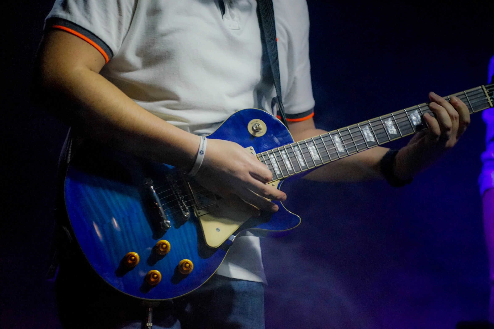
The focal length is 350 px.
Question: Estimate how far from the lens the guitar bridge at pixel (178,196) is. Give it in millimeters.
Answer: 644

Question: Measured side to side, is the white silicone wristband larger than 25 millimetres? (Y/N)
Answer: N

Question: What size is the guitar bridge at pixel (178,196) along its longest edge in millimeters?
Answer: 90

Question: Among the blue guitar body and the white silicone wristband, which one is larger lengthwise?
Answer: blue guitar body

